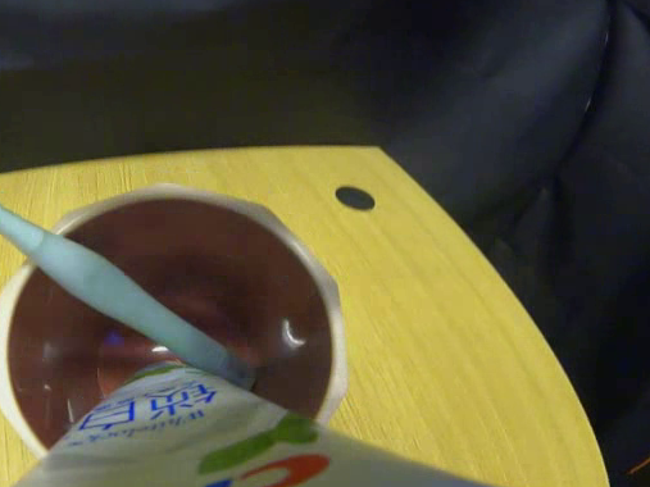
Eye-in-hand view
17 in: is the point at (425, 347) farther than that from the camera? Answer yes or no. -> no
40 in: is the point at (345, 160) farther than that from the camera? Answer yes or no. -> no
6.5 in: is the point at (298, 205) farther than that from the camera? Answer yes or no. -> yes
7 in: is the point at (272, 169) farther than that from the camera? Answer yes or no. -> yes
